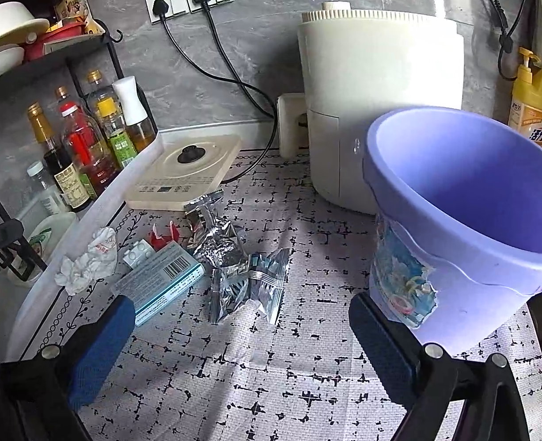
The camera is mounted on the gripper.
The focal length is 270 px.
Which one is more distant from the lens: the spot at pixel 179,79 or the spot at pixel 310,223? The spot at pixel 179,79
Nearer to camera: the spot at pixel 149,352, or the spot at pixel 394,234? The spot at pixel 394,234
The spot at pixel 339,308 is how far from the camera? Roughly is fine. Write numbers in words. Two hundred sixty-three millimetres
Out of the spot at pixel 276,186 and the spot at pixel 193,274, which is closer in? The spot at pixel 193,274
